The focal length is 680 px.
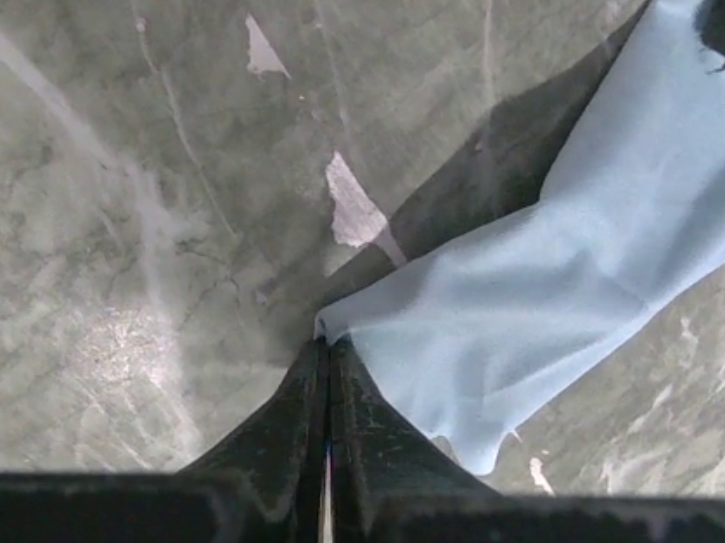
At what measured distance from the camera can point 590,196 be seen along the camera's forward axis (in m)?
0.143

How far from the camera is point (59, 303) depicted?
0.420ft

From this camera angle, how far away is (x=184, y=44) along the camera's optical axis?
110mm

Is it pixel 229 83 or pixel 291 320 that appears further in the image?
pixel 291 320

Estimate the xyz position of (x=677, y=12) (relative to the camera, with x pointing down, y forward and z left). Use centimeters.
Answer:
(-4.9, 12.9, -5.9)

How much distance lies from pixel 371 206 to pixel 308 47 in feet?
0.112

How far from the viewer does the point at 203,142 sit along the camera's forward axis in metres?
0.120

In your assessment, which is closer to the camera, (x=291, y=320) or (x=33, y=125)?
(x=33, y=125)

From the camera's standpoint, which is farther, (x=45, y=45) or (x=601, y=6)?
(x=601, y=6)

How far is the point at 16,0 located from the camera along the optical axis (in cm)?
10.0

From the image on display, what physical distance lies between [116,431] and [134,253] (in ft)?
0.150

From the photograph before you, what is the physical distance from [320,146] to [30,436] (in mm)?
88

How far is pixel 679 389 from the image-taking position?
0.196 metres

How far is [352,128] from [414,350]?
55mm

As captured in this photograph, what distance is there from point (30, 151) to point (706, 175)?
0.454 feet

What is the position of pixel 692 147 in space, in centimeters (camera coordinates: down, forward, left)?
(-2.6, 14.7, -7.1)

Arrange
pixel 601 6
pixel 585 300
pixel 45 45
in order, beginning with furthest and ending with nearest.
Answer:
pixel 585 300
pixel 601 6
pixel 45 45

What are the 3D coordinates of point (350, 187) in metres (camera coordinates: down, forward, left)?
(-0.016, 0.132, 0.002)

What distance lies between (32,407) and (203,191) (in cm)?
6.0

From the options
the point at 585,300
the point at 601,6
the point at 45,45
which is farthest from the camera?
the point at 585,300

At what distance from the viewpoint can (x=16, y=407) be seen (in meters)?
0.137

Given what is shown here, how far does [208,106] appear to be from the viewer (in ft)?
0.381

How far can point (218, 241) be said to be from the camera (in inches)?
5.14
